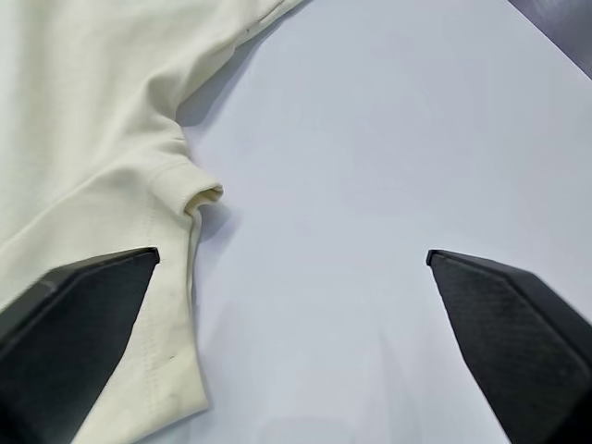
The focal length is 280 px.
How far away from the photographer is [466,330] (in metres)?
0.08

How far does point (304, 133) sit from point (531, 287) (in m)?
0.17

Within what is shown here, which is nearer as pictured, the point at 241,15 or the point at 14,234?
the point at 14,234

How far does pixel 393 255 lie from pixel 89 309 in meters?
0.17

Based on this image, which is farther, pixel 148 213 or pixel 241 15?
pixel 241 15

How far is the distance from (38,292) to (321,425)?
0.14m

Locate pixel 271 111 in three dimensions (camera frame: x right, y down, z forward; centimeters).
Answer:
(-1.6, -8.6, 19.4)

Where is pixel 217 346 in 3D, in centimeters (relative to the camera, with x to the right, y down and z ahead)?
(-3.9, 5.5, 14.0)

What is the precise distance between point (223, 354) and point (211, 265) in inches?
1.79

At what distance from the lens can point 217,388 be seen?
0.13 m

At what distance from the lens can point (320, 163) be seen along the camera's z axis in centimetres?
19.5

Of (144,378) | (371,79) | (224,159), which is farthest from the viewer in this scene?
(371,79)

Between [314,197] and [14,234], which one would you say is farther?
[314,197]

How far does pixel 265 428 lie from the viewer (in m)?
0.14

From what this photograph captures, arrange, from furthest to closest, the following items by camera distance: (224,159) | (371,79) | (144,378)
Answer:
(371,79)
(224,159)
(144,378)

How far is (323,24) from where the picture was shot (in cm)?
23.6

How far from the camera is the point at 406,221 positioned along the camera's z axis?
20.3 cm

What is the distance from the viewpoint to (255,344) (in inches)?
5.76

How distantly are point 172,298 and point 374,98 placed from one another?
212 mm

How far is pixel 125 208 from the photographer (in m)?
0.14

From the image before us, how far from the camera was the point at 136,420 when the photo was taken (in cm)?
11.9

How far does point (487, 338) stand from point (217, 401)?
0.12m

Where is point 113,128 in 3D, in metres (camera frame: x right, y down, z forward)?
(-0.099, -0.059, 0.153)
